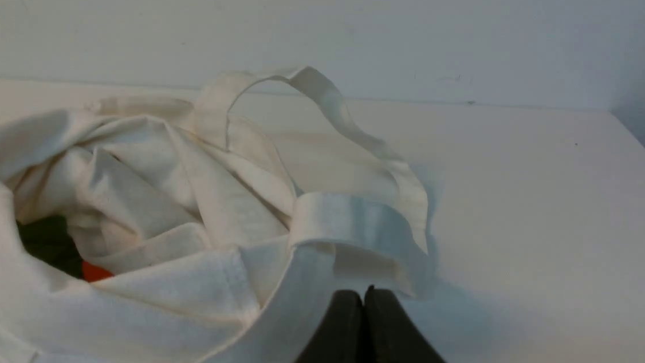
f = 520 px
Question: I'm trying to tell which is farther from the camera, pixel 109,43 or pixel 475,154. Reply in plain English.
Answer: Seen from the camera, of pixel 109,43 and pixel 475,154 the further one is pixel 109,43.

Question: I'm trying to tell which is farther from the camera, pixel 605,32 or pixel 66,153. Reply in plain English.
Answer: Seen from the camera, of pixel 605,32 and pixel 66,153 the further one is pixel 605,32.

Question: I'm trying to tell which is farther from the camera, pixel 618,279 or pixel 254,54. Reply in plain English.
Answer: Seen from the camera, of pixel 618,279 and pixel 254,54 the further one is pixel 254,54.

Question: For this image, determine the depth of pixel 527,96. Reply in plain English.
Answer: The range from the camera to pixel 527,96 is 64.0 cm.

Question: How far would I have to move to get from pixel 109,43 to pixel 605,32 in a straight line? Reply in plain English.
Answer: Taking depth into account, pixel 109,43 and pixel 605,32 are 57.9 cm apart.

